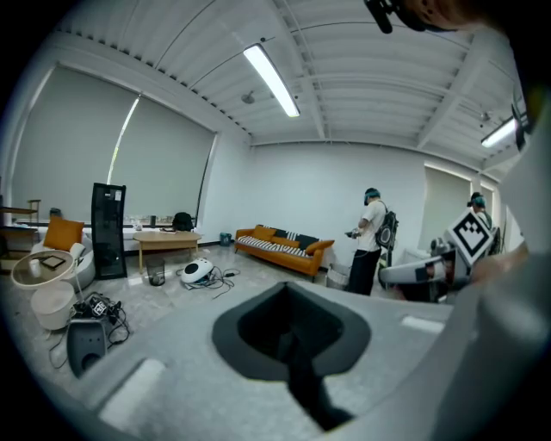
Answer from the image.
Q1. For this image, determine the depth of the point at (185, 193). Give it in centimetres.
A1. Roughly 215.6 cm from the viewpoint.

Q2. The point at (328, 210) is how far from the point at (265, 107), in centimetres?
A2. About 223.8 cm, straight-line.

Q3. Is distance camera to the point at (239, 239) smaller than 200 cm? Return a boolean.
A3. False

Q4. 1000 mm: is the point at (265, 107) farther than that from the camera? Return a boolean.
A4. True

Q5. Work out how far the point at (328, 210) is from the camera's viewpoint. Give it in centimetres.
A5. About 239.5 cm from the camera.

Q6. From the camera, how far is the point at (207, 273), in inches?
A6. Somewhere near 54.2 in.

